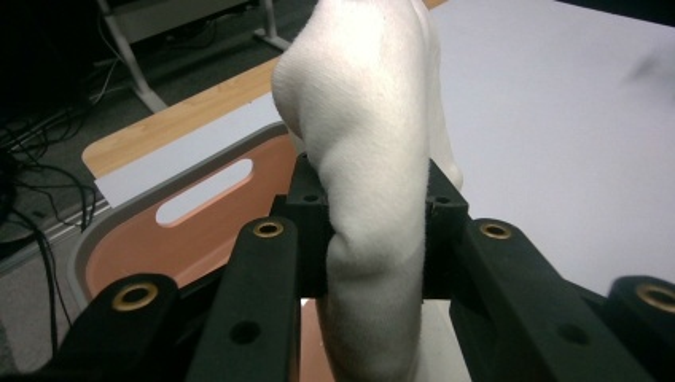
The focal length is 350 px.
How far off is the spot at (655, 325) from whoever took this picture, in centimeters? 5.6 cm
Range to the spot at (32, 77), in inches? 57.7 in
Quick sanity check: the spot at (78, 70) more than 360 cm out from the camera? no
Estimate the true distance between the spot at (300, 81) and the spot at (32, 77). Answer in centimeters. 195.3 cm
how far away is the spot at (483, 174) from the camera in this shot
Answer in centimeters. 36.3 cm
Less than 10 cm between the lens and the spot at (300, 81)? yes
